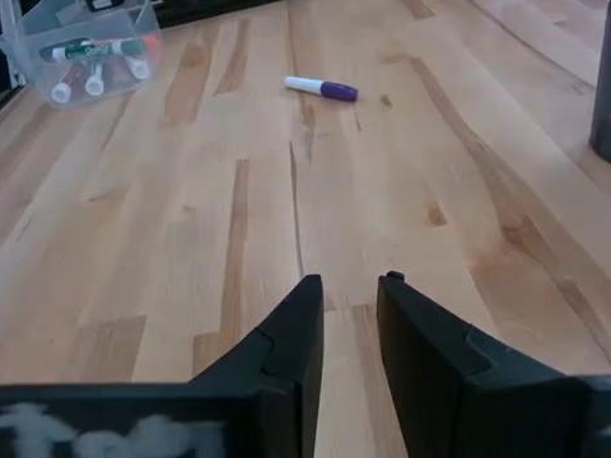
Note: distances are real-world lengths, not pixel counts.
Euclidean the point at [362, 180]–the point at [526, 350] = 15 centimetres.
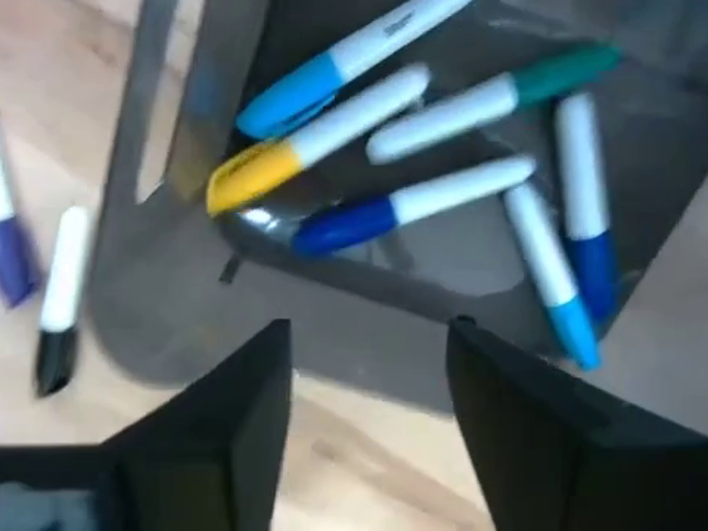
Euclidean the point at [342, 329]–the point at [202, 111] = 10 centimetres.
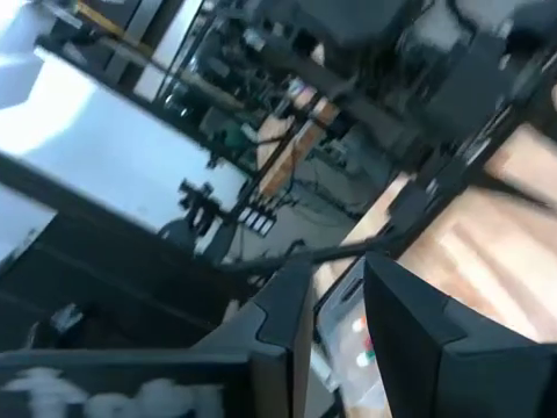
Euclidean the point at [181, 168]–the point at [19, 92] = 170 centimetres.
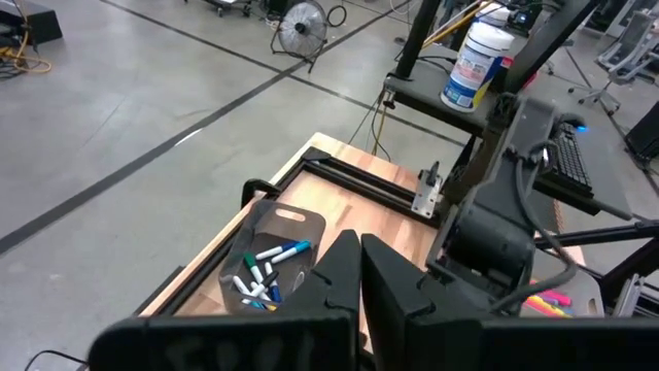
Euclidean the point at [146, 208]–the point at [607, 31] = 673 centimetres.
